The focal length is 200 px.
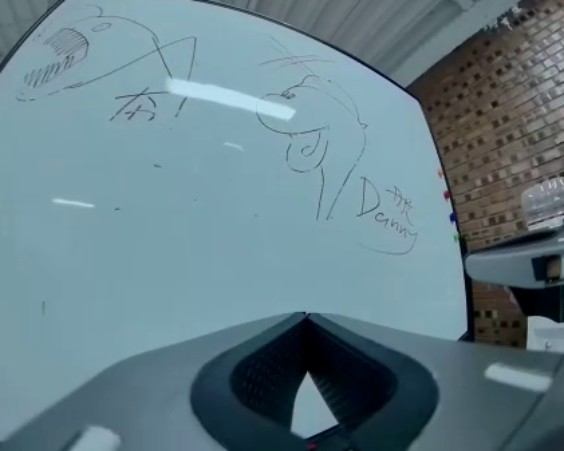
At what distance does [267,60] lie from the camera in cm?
34.5

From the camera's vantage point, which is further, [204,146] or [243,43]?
[243,43]

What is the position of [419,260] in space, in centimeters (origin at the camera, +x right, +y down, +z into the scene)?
(31.8, 8.5, 40.7)

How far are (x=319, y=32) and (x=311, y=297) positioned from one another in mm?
1973

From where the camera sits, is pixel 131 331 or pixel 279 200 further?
pixel 279 200

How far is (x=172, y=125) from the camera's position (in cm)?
25.4

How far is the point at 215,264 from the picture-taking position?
247 millimetres

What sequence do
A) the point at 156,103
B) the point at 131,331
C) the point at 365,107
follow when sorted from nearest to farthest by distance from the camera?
the point at 131,331 → the point at 156,103 → the point at 365,107

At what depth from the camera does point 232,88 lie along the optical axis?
0.989 ft

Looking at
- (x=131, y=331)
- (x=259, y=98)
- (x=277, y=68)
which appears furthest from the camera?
(x=277, y=68)

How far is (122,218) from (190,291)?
0.120 m

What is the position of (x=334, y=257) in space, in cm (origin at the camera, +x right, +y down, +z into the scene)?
(8.3, 5.2, 31.5)

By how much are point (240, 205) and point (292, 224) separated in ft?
0.265

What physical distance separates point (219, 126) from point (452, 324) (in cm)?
72.9

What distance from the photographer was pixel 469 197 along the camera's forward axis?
940 mm

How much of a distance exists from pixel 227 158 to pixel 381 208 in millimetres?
308

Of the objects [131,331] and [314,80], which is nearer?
[131,331]

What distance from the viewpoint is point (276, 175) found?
304 millimetres

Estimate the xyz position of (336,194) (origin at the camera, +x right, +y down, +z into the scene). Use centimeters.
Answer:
(9.6, -5.4, 34.3)

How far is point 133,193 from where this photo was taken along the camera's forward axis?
22.2 centimetres

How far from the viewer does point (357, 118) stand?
41.5 cm

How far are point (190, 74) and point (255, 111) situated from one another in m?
0.130

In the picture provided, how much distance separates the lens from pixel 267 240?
279 mm
